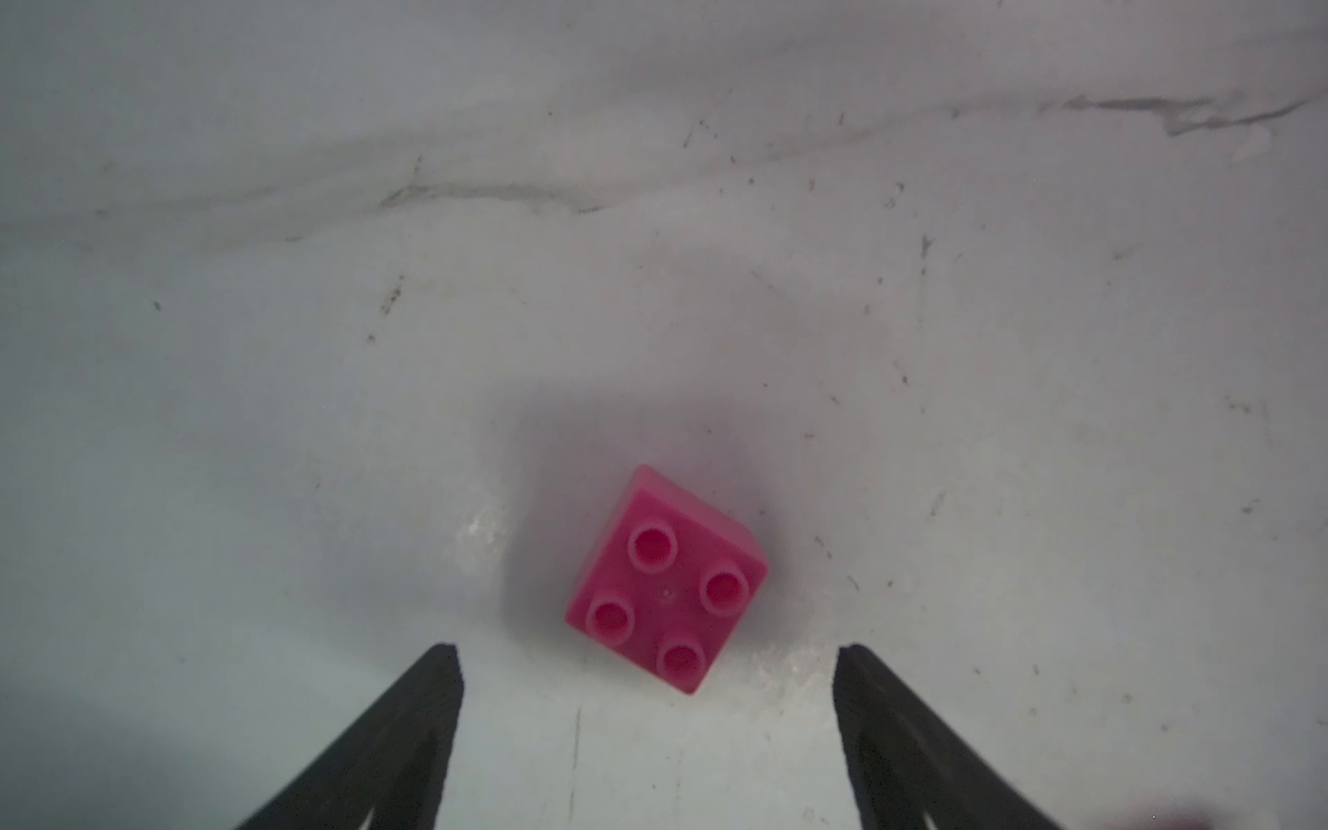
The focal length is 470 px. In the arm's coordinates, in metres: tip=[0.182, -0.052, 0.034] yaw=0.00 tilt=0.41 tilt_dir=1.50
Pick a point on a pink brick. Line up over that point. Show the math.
Pink brick: at (665, 580)
Going straight down, the gripper lands at: (655, 672)
Offset right in the image ~ 0.002 m
Offset up in the image ~ 0.018 m
Image right, in the arm's axes = (cos(yaw), sin(yaw)) = (cos(0.00), sin(0.00)) = (1.000, 0.000)
Image up, in the arm's axes = (-sin(yaw), cos(yaw)) = (0.000, 1.000)
Move = offset right * image right + offset up * image up = 0.002 * (1.000, 0.000) + 0.018 * (0.000, 1.000) = (0.002, 0.018) m
New position = tip + move = (0.182, -0.052) + (0.002, 0.018) = (0.184, -0.034) m
Length of the move = sqrt(0.002**2 + 0.018**2) = 0.018 m
Already lined up (within 0.02 m)? 0.018 < 0.02, so yes
